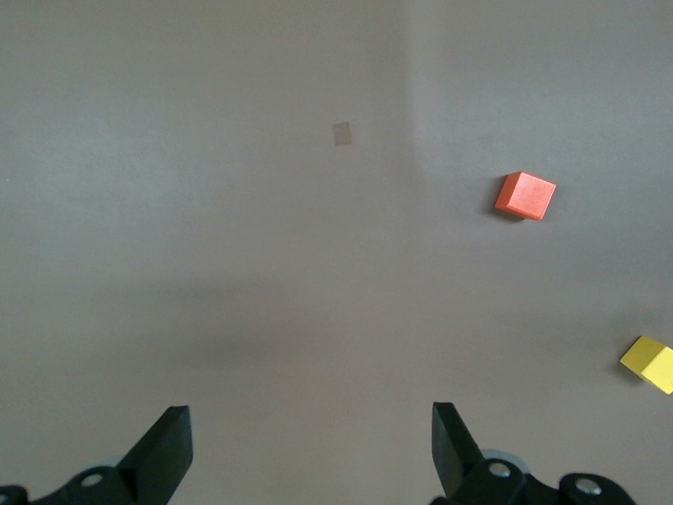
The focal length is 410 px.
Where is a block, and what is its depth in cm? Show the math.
Pixel: (527, 194)
Endpoints: (503, 187), (548, 204)
Span in pixels = √((548 - 503)² + (204 - 187)²) = 48 px
Real span ≈ 6.0 cm
Distance = focal length × real span / span in pixels = 410 × 6.0 / 48 = 51.2 cm
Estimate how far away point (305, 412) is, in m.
0.614
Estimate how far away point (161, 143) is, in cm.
57.1
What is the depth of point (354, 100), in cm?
55.4
